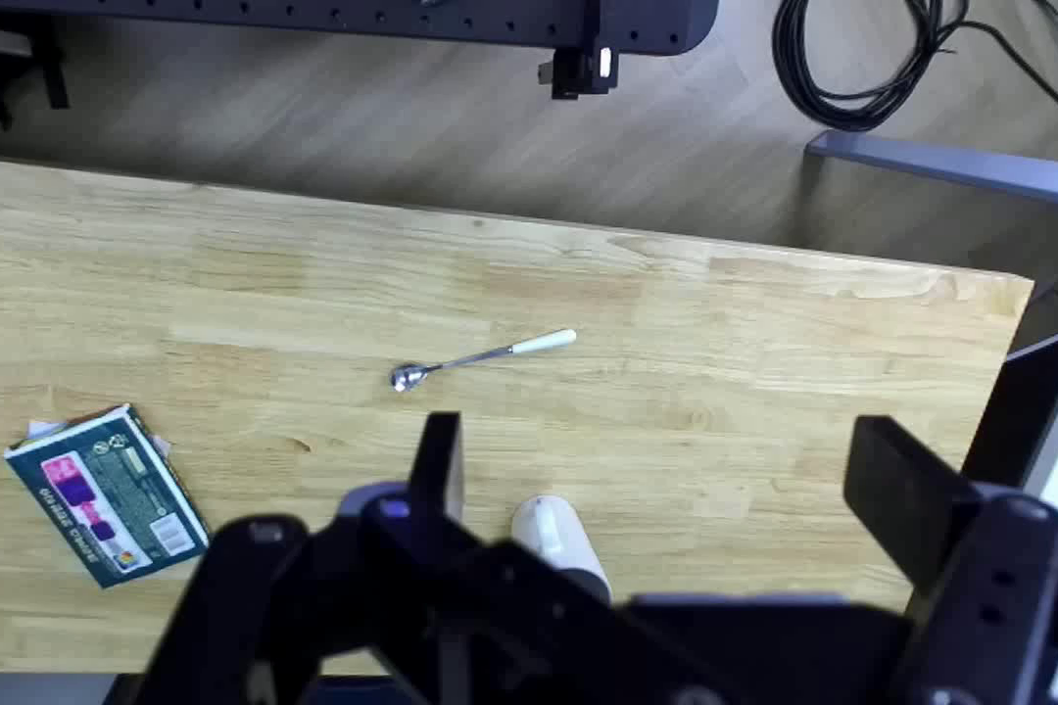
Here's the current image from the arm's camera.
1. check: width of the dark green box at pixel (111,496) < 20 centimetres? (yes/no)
Yes
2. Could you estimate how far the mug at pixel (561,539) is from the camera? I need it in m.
~0.645 metres
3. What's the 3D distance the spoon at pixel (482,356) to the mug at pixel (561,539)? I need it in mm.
~181 millimetres
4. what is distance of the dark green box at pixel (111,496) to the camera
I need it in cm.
~65.1 centimetres
